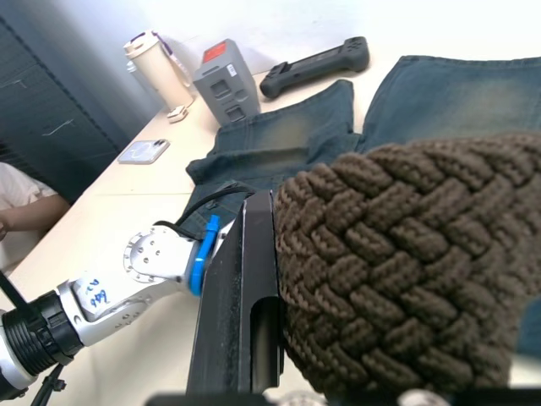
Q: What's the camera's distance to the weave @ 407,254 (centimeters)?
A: 6.2 centimeters
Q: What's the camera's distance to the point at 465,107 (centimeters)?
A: 40.4 centimeters
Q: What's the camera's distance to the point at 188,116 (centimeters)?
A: 79.5 centimeters
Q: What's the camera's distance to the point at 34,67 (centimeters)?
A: 83.9 centimeters
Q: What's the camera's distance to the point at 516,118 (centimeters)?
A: 36.0 centimeters
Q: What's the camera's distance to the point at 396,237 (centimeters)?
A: 6.3 centimeters
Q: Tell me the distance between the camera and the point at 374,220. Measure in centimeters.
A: 6.4 centimeters
